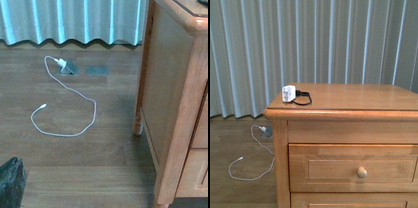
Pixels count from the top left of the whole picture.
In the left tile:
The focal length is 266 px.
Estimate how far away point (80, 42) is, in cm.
179.2
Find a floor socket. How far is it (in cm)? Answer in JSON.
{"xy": [97, 70], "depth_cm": 147.4}
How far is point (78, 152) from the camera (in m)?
0.896
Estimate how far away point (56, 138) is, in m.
0.958
